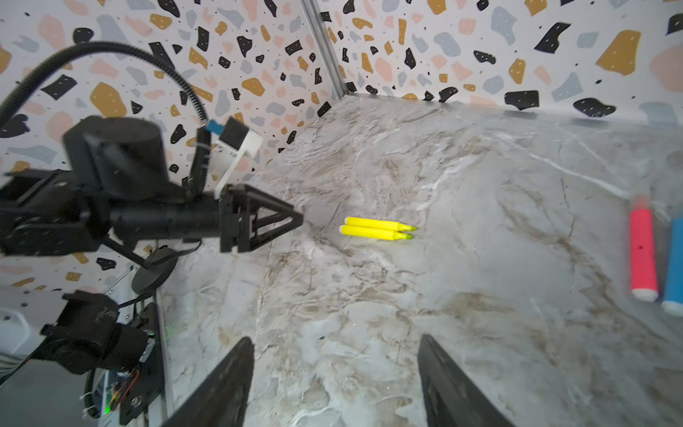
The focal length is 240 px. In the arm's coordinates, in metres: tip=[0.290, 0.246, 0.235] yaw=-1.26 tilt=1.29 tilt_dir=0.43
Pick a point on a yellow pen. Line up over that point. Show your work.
Yellow pen: pixel (395, 226)
Spot straight below the gripper: (417, 422)
Gap right in the image ≈ 0.022 m (measured parallel to the ground, though from here the point appears left of the landing spot)
Gap up in the image ≈ 0.220 m
Image right, in the arm's axes = (cos(yaw), sin(yaw)) = (cos(-1.26), sin(-1.26)) = (0.306, -0.952)
Image up, in the arm's axes = (-sin(yaw), cos(yaw)) = (0.952, 0.306)
Move = gap right * image right + gap up * image up = 0.022 * (0.306, -0.952) + 0.220 * (0.952, 0.306) = (0.216, 0.046) m
New position = tip + move = (0.290, 0.246) + (0.216, 0.046) = (0.506, 0.292) m
Distance to move = sqrt(0.216^2 + 0.046^2) = 0.221 m
Lined up already (within 0.02 m)? 0.221 >= 0.02, so no
